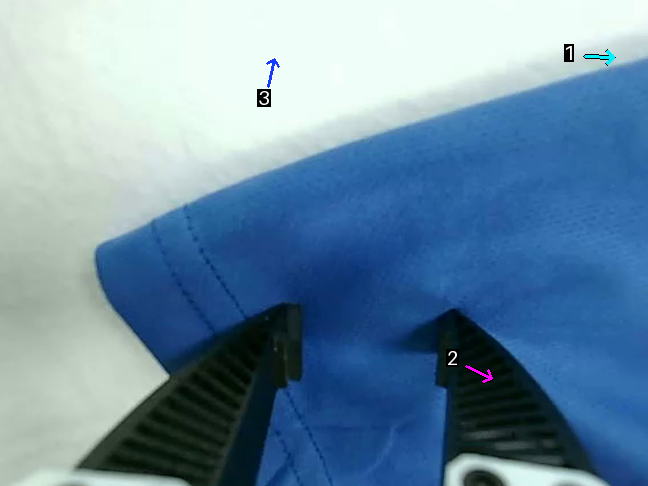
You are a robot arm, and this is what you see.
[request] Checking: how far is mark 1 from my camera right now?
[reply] 0.114 m.
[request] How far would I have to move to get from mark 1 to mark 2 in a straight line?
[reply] 0.075 m.
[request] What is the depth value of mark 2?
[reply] 0.097 m.
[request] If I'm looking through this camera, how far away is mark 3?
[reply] 0.113 m.
